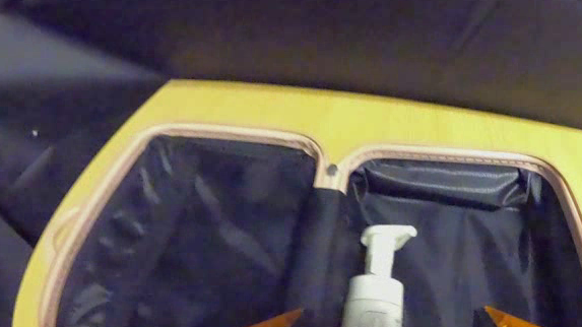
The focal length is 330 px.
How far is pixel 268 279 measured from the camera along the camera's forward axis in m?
0.24

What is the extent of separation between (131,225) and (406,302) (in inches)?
10.49

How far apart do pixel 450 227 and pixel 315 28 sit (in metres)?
0.30

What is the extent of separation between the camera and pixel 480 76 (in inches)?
14.54

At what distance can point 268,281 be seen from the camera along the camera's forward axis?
0.24 meters

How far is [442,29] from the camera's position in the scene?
0.32 m

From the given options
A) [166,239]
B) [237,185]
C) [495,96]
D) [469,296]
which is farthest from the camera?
[495,96]

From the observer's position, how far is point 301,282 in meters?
0.22

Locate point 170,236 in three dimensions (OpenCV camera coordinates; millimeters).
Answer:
(-115, 71, 282)

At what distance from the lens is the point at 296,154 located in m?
0.33

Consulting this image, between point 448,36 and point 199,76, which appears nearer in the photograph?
point 448,36

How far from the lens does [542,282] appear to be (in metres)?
0.22

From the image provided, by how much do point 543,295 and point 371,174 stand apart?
218 mm

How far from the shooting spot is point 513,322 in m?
0.10

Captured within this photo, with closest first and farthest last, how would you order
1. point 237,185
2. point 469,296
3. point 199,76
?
point 469,296, point 237,185, point 199,76

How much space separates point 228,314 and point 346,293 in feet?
0.31

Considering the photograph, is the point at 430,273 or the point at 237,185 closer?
the point at 430,273

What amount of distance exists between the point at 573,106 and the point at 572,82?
0.06 m

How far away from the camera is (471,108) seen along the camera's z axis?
443mm

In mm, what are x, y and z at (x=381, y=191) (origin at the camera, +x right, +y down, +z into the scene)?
(93, 33, 332)

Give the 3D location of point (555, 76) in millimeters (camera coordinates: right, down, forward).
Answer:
(335, -139, 317)

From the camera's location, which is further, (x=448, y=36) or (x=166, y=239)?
(x=448, y=36)

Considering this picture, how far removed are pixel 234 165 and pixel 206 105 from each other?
23.1 centimetres
